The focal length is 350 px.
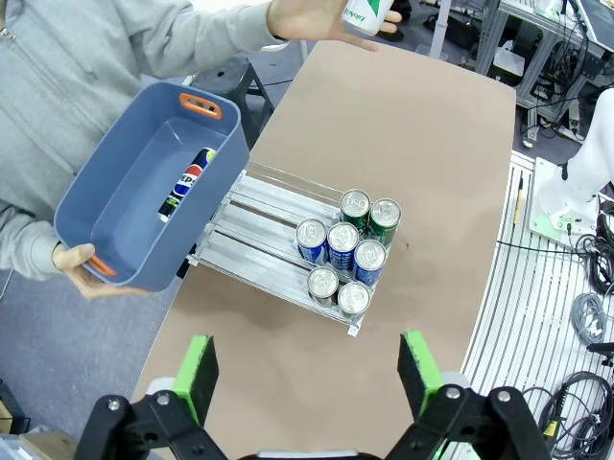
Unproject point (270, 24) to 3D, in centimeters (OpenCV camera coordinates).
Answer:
(-5.9, -31.5, 45.5)

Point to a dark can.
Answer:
(187, 183)

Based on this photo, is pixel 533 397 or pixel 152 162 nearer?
pixel 152 162

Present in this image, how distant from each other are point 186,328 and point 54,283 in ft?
5.427

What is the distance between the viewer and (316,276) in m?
0.556

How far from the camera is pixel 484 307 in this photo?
752mm

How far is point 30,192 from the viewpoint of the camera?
0.447 m

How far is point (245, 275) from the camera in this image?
0.690 metres

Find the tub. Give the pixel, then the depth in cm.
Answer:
(145,216), 52.9 cm

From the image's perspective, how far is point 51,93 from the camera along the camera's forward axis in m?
0.411

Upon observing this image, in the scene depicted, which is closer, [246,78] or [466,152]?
[466,152]

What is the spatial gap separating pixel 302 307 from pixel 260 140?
0.409 m

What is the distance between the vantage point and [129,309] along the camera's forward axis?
159.9 centimetres

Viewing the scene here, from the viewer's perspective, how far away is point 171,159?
562 millimetres

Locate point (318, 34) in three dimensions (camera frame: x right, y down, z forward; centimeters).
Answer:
(1.3, -29.1, 44.9)

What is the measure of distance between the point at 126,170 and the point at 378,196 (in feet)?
1.669

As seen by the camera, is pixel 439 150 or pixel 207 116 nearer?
pixel 207 116

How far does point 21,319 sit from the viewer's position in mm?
1620

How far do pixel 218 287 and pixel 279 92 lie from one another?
1.687 metres
